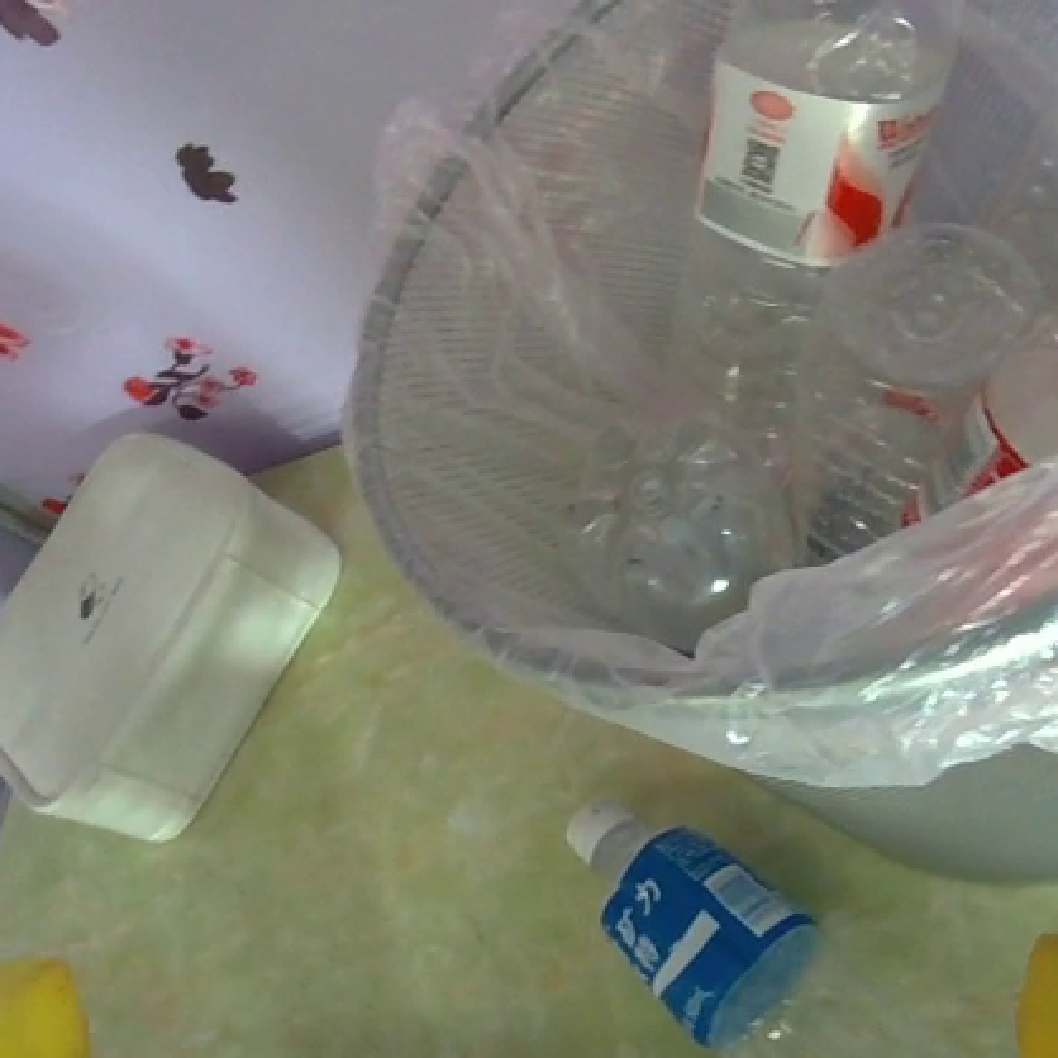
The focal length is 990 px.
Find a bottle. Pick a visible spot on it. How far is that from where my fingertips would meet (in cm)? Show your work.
Where the fingertips would meet: at (549, 995), depth ≈ 9.3 cm
Bottle: at (831, 87), depth ≈ 27.2 cm
Ahead = object depth - fingertip depth = 27.2 - 9.3 = 17.9 cm
Right of the fingertips ≈ 8.2 cm
Down from the fingertips ≈ -18.1 cm
Straight-line distance = sqrt(ahead^2 + right^2 + down^2) = sqrt(17.9^2 + 8.2^2 + (-18.1)^2) = 26.7 cm
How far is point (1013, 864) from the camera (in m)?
0.366
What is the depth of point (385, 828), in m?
0.584
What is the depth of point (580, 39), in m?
0.304
